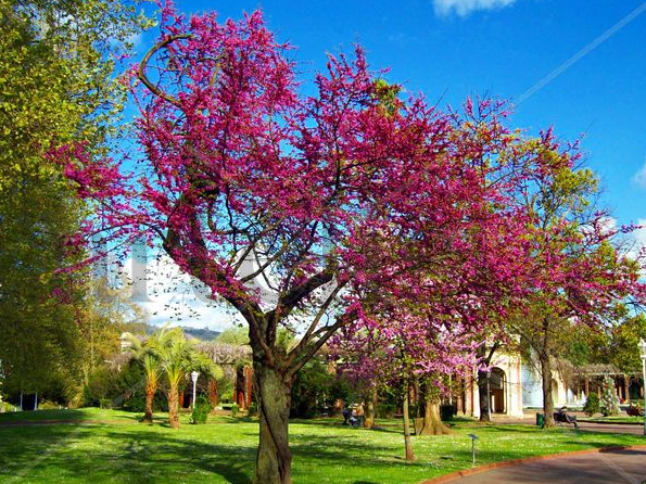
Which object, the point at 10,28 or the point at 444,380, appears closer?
the point at 10,28

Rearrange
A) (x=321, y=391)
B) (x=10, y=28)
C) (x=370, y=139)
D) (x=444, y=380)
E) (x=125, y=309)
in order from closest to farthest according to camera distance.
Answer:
(x=370, y=139) < (x=10, y=28) < (x=444, y=380) < (x=321, y=391) < (x=125, y=309)

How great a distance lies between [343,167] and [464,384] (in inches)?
1057

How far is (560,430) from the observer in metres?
34.9

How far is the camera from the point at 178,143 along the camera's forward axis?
11.9 meters

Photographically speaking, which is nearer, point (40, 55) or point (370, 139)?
point (370, 139)

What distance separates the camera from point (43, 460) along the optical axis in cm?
1812

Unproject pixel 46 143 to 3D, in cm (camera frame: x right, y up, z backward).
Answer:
(-497, 176, -1119)

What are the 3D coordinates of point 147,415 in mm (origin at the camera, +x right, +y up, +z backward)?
(-9839, -9687, -34773)

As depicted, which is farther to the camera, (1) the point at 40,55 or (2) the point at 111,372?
(2) the point at 111,372

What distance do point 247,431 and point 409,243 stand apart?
916 inches

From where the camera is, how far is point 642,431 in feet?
116

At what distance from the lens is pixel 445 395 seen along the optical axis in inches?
1078

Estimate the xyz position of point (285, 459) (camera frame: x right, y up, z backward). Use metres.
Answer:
(-0.75, -4.31, -12.32)

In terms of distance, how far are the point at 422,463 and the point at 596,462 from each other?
6.21 meters

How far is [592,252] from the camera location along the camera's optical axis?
634 inches

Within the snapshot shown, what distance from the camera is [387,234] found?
1174 cm

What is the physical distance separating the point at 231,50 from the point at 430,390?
683 inches

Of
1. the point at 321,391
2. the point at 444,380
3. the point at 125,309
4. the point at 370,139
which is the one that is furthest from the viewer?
the point at 125,309

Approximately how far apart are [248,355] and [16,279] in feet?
122

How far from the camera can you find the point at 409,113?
1159 cm

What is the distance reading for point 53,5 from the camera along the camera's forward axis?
14.9 meters

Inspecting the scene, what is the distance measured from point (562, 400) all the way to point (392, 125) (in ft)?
248
